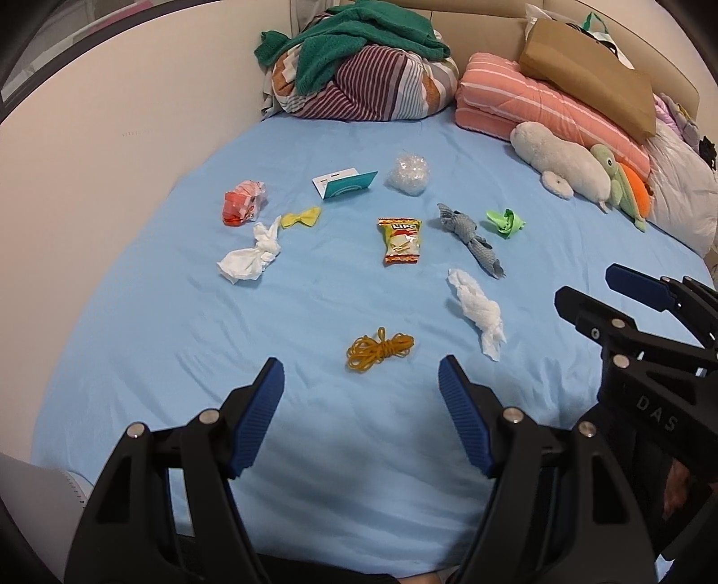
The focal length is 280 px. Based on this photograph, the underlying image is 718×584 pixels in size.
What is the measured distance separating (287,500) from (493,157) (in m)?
0.736

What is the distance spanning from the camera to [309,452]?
25.3cm

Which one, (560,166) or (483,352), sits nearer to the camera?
(483,352)

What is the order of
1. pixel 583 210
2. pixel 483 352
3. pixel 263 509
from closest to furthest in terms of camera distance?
pixel 263 509
pixel 483 352
pixel 583 210

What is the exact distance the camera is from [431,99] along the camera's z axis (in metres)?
0.611

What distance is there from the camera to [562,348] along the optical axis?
0.944 ft

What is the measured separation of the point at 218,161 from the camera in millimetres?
606

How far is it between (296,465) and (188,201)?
57.7cm

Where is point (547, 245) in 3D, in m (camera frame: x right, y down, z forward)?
(0.315, -0.080, 0.385)

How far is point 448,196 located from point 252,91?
72.9 cm

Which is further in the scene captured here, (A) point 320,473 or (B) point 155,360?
(B) point 155,360

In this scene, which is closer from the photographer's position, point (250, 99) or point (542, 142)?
point (542, 142)

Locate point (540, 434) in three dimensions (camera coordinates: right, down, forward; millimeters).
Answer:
(54, 43, 63)

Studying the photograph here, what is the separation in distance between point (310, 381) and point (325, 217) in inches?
10.48

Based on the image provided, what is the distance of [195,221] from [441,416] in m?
0.544

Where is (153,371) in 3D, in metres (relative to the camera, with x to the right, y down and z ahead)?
(-0.298, 0.112, 0.302)

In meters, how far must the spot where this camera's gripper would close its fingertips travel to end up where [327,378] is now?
0.182

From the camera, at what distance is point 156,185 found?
0.516 metres

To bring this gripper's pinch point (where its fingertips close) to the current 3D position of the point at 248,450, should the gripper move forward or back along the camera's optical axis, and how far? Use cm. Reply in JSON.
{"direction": "back", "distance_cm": 5.8}

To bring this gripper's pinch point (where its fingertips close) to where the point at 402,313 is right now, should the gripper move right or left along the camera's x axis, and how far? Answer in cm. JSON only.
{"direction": "right", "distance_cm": 5.1}

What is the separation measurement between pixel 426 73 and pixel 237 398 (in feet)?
2.776

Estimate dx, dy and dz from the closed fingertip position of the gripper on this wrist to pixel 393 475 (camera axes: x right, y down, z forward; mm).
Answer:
(33, 151, 106)

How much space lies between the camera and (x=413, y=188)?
450 millimetres

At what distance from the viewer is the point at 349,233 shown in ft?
1.369

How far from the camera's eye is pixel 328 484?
0.233 m

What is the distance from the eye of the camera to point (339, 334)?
0.327m

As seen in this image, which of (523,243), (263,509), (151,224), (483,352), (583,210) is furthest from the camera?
(151,224)
